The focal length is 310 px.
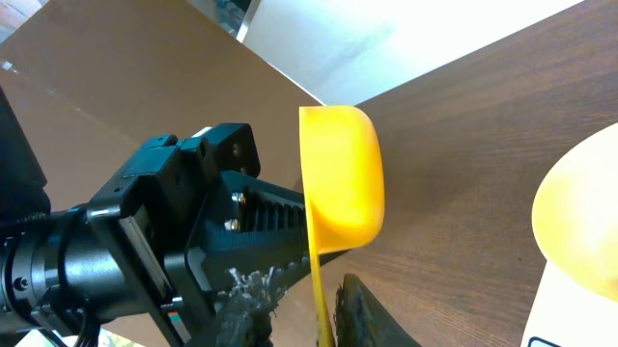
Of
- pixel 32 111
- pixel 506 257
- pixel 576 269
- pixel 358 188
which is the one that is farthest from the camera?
pixel 32 111

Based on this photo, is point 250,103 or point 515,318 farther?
point 250,103

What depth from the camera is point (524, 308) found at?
25.5cm

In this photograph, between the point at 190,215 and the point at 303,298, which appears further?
the point at 303,298

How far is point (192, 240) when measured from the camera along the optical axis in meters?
0.124

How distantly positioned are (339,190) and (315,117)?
0.029 meters

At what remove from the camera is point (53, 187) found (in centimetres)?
73.2

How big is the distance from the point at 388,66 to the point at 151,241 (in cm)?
67.3

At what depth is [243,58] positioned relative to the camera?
2.961 ft

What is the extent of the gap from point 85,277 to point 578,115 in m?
0.425

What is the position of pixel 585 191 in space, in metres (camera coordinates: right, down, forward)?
(0.186, 0.012, 0.207)

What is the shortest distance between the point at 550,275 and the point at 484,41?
43.1 cm

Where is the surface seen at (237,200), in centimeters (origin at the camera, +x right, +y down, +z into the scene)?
(-3.3, 1.3, 15.0)

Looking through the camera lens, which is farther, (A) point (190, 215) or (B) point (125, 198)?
(A) point (190, 215)

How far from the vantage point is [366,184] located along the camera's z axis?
10.6cm

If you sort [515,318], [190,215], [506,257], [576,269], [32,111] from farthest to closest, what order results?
1. [32,111]
2. [506,257]
3. [515,318]
4. [576,269]
5. [190,215]

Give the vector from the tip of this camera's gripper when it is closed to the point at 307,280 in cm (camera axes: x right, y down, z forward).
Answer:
(0.2, 15.8, 46.5)

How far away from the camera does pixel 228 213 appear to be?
14.1 centimetres

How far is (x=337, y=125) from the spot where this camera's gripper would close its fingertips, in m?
0.056

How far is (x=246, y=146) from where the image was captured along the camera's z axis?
20.7cm

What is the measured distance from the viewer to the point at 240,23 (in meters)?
0.906

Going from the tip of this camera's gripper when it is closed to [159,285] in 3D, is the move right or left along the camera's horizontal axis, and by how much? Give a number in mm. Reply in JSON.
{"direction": "left", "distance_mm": 60}

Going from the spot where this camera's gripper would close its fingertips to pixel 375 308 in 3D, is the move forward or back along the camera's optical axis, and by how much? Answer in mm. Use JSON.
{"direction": "back", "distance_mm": 25}

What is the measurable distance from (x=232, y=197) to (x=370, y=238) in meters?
0.071

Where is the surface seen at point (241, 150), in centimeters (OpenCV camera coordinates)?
(-4.1, -1.4, 20.2)

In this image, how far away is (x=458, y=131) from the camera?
1.505 feet

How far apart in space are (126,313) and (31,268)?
43 mm
